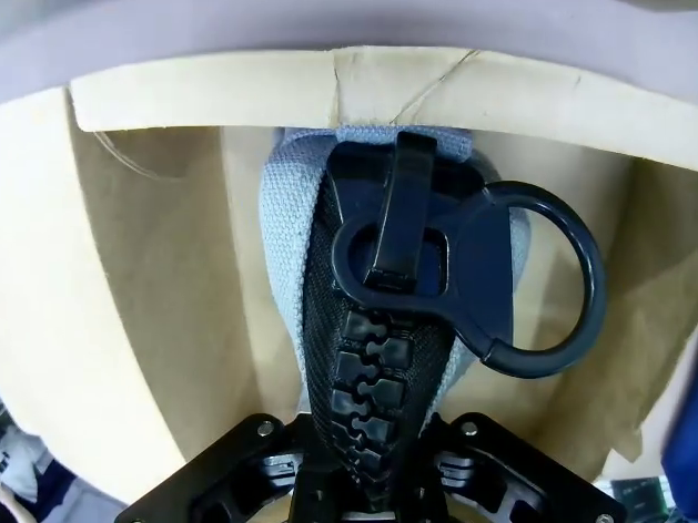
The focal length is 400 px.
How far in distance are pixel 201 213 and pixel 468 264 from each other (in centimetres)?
12.1

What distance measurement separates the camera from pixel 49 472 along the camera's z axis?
168.1cm

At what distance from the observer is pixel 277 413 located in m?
0.26

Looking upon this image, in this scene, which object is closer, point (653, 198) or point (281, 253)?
point (281, 253)

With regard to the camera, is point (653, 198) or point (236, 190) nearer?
point (653, 198)

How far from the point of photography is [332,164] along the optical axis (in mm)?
87

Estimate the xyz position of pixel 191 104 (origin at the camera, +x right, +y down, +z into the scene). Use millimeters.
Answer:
(-34, -34, 79)

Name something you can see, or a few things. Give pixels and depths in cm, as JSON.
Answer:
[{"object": "cardboard wall", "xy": [195, 89], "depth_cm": 7.7}]

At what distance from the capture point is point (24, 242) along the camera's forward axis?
114 millimetres

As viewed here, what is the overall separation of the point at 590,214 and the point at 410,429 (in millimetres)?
133

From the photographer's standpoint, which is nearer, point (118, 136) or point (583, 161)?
point (118, 136)

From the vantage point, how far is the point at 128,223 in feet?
0.39

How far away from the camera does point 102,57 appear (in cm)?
15.7

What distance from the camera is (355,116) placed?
0.243 ft

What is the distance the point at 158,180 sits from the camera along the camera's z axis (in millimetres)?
129

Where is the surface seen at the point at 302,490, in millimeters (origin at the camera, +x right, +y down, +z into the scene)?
(-11, 52, 81)

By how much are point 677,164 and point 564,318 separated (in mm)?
137

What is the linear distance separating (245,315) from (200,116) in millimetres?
152
